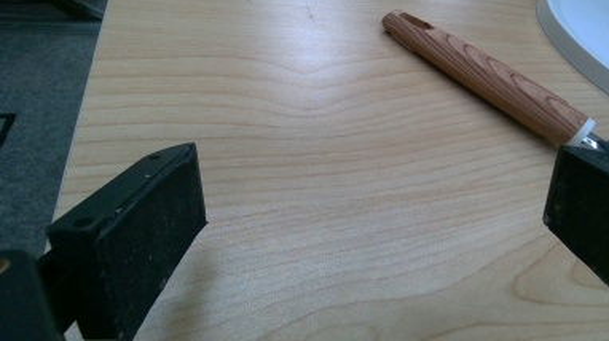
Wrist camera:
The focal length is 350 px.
| approx. length of the wooden-handled scoop at (512, 93) | 4.8 in |
| the wooden-handled scoop at (512, 93) width estimate | 0.8 in |
| sensor-to-wooden-handled scoop at (512, 93) distance | 6.7 in |
